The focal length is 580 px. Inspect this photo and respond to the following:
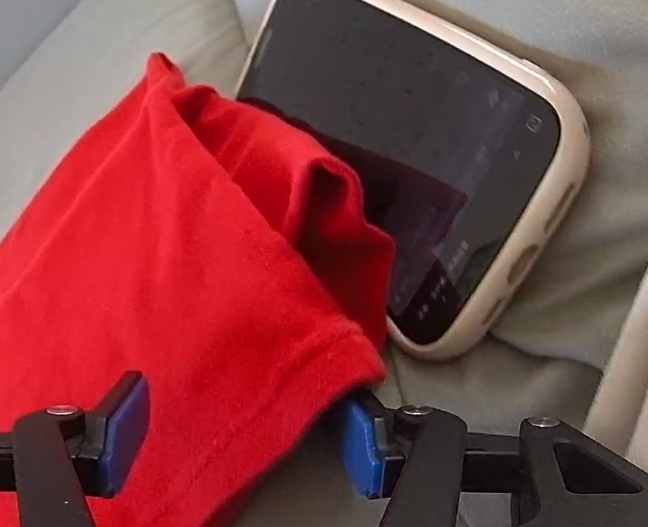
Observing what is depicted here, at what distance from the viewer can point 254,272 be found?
15.4 cm

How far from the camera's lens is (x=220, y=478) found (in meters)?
0.143

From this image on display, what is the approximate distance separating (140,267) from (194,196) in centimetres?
3.1

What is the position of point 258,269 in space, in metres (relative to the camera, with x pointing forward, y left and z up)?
(0.154, 0.018, -0.002)

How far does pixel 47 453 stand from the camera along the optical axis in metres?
0.078

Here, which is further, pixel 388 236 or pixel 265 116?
pixel 265 116

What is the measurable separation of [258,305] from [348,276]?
1.08 inches

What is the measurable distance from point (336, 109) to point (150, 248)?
7.8 cm

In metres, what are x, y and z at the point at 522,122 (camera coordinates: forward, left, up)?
(0.135, -0.050, 0.034)

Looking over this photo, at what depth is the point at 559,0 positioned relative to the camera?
12.9 cm

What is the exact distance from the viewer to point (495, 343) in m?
0.150

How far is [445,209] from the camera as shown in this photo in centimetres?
15.3

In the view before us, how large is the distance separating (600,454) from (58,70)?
1.656 feet

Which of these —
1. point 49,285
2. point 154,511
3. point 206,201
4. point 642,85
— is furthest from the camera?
point 49,285

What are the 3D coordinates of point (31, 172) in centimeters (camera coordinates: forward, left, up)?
(38.1, 21.2, 6.7)

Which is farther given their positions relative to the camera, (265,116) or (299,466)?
(265,116)

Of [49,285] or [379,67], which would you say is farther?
[49,285]

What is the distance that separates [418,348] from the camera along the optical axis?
15.5cm

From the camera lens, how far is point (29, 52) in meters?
0.550

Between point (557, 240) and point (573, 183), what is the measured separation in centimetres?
1.6

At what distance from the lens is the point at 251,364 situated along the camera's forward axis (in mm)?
147

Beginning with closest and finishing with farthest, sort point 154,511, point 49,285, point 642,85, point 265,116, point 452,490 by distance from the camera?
point 452,490
point 642,85
point 154,511
point 265,116
point 49,285

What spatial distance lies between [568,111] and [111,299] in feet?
0.515
